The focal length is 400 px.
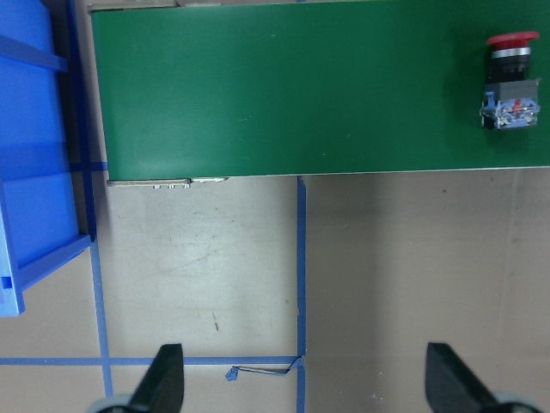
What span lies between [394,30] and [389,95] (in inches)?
2.20

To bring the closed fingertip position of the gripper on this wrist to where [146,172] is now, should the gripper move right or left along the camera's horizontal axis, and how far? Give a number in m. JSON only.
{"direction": "left", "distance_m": 0.136}

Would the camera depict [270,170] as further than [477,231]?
No

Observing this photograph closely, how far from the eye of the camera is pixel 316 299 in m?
0.471

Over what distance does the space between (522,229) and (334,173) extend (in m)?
0.246

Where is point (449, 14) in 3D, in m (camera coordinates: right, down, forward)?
(0.151, -0.170, 0.349)

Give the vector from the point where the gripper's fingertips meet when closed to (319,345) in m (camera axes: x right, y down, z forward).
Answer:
(0.038, 0.108, 0.322)

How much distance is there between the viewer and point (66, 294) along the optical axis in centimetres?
47.1

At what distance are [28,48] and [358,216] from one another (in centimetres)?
36.2

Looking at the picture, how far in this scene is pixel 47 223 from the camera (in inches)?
15.41

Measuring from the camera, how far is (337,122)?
1.203 feet

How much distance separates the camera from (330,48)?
0.354 m

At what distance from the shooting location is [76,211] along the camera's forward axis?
1.480 ft

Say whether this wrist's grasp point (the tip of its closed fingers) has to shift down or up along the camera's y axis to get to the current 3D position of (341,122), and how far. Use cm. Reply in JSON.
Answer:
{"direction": "up", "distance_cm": 13.6}

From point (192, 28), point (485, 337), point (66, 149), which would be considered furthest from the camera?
point (485, 337)

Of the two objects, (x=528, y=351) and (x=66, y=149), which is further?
(x=528, y=351)

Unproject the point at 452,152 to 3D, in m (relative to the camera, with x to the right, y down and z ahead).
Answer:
(0.163, -0.052, 0.371)

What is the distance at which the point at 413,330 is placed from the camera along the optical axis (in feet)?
1.568

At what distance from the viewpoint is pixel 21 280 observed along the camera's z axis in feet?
1.106

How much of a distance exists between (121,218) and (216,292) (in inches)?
5.42

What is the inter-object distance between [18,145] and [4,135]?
19 mm

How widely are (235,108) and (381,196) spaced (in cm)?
19.2

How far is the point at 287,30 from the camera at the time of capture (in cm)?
35.1

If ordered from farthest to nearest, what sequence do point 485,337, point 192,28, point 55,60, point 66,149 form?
point 485,337 → point 66,149 → point 55,60 → point 192,28

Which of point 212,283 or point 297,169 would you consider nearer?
point 297,169

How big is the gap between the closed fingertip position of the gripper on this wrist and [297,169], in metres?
0.234

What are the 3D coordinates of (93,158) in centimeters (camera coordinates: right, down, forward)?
(-20.3, -5.5, 44.0)
